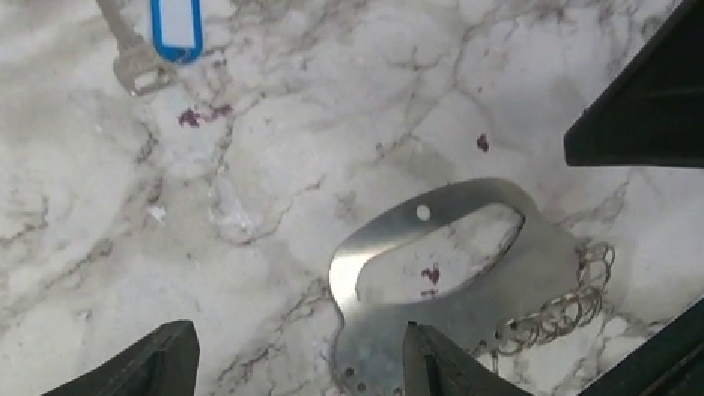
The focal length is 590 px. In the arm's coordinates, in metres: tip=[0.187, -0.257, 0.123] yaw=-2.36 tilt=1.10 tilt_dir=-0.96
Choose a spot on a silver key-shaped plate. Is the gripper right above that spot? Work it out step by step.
Silver key-shaped plate: pixel (536, 271)
Where the gripper would land: (228, 359)
Gap right in the picture ~ 0.160 m
Gap up in the picture ~ 0.047 m
Picture right, in the arm's axes = (cos(yaw), sin(yaw)) = (cos(-2.36), sin(-2.36)) = (-0.710, -0.704)
Picture up, in the arm's axes = (-sin(yaw), cos(yaw)) = (0.704, -0.710)
Move = gap right * picture right + gap up * picture up = 0.160 * (-0.710, -0.704) + 0.047 * (0.704, -0.710) = (-0.081, -0.146) m
New position = tip + move = (0.187, -0.257) + (-0.081, -0.146) = (0.106, -0.403) m
Distance to move = sqrt((-0.081)**2 + (-0.146)**2) = 0.167 m
Lined up (within 0.02 m)? 0.167 >= 0.02, so no
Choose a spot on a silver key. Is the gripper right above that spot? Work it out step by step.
Silver key: pixel (137, 60)
Where the gripper would land: (228, 359)
Gap right in the picture ~ -0.045 m
Gap up in the picture ~ 0.129 m
Picture right, in the arm's axes = (cos(yaw), sin(yaw)) = (cos(-2.36), sin(-2.36)) = (-0.710, -0.704)
Picture up, in the arm's axes = (-sin(yaw), cos(yaw)) = (0.704, -0.710)
Move = gap right * picture right + gap up * picture up = -0.045 * (-0.710, -0.704) + 0.129 * (0.704, -0.710) = (0.123, -0.060) m
New position = tip + move = (0.187, -0.257) + (0.123, -0.060) = (0.310, -0.317) m
Distance to move = sqrt(0.123**2 + (-0.060)**2) = 0.137 m
Lined up (within 0.02 m)? 0.137 >= 0.02, so no
